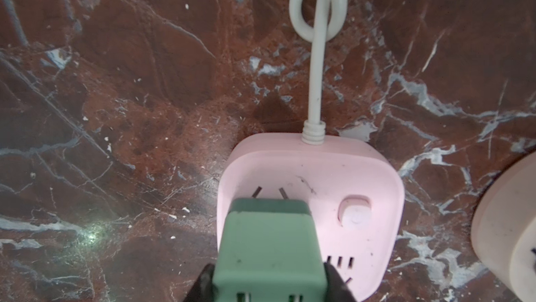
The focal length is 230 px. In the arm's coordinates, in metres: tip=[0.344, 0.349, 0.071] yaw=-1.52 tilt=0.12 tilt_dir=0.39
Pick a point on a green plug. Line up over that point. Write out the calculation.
Green plug: pixel (268, 279)
Where the gripper would land: (263, 274)
Error right in the picture ~ 0.002 m
Error up in the picture ~ 0.010 m (measured parallel to the ground, though from here the point appears below the landing spot)
Picture right, in the arm's axes = (cos(yaw), sin(yaw)) = (cos(-1.52), sin(-1.52)) = (0.051, -0.999)
Picture up, in the arm's axes = (-sin(yaw), cos(yaw)) = (0.999, 0.051)
Move = error right * picture right + error up * picture up = 0.002 * (0.051, -0.999) + 0.010 * (0.999, 0.051) = (0.010, -0.001) m
Target = tip + move = (0.344, 0.349) + (0.010, -0.001) = (0.354, 0.348) m
Length of the move = sqrt(0.010**2 + (-0.001)**2) = 0.010 m
Lined up before the move (within 0.02 m)? 0.010 < 0.02, so yes
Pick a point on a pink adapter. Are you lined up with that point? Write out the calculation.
Pink adapter: pixel (337, 175)
Where the gripper would land: (263, 274)
Error right in the picture ~ 0.035 m
Error up in the picture ~ 0.026 m
Picture right, in the arm's axes = (cos(yaw), sin(yaw)) = (cos(-1.52), sin(-1.52)) = (0.051, -0.999)
Picture up, in the arm's axes = (-sin(yaw), cos(yaw)) = (0.999, 0.051)
Move = error right * picture right + error up * picture up = 0.035 * (0.051, -0.999) + 0.026 * (0.999, 0.051) = (0.028, -0.034) m
Target = tip + move = (0.344, 0.349) + (0.028, -0.034) = (0.372, 0.315) m
Length of the move = sqrt(0.028**2 + (-0.034)**2) = 0.044 m
Lined up (within 0.02 m)? 0.044 >= 0.02, so no
